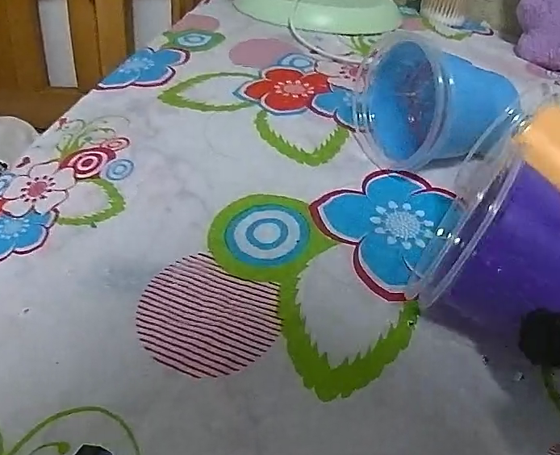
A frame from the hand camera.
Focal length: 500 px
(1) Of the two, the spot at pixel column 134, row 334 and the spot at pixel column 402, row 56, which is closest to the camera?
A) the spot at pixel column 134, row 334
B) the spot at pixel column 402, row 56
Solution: A
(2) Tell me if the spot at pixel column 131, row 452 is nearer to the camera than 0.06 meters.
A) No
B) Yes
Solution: A
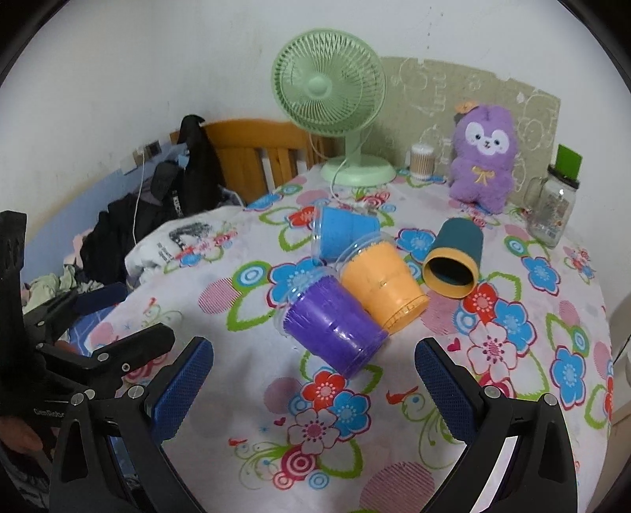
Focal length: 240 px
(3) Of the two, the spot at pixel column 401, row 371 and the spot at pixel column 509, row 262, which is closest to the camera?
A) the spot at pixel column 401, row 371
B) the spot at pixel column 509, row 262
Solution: A
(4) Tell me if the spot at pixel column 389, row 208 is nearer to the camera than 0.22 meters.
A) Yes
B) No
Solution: B
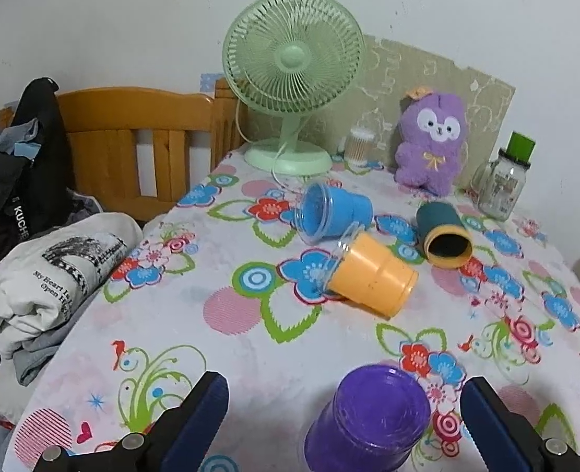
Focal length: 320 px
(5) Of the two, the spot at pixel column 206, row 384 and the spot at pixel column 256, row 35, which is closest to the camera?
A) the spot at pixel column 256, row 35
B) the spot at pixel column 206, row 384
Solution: B
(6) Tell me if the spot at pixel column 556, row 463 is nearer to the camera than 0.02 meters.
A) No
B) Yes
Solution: A
